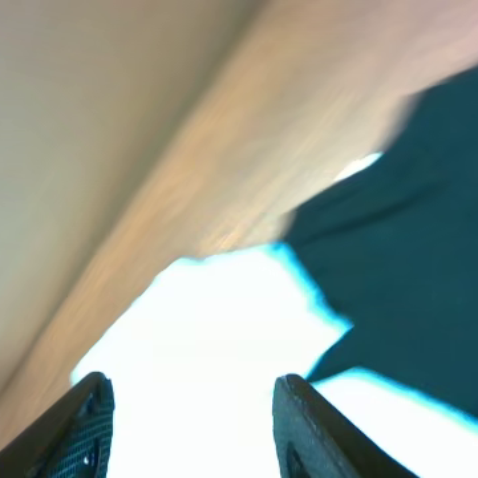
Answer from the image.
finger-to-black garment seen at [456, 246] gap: 34.9 centimeters
